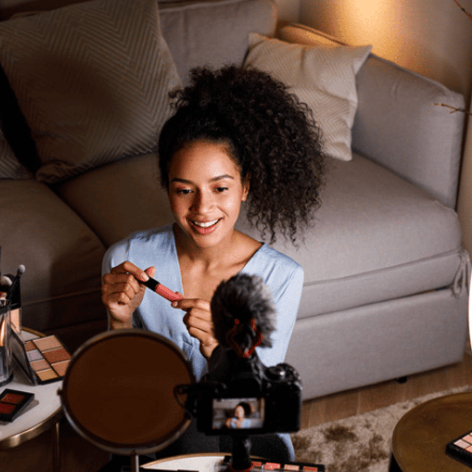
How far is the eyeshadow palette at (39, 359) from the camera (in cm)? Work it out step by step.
Edge pixels: (14, 356), (71, 356)
Real size ≈ 10.3 cm
Size in the image = 71 − 14 = 57 px
Focal length ≈ 780 px
Distance = focal length × real size ÷ size in the image = 780 × 10.3 ÷ 57 = 140.9 cm
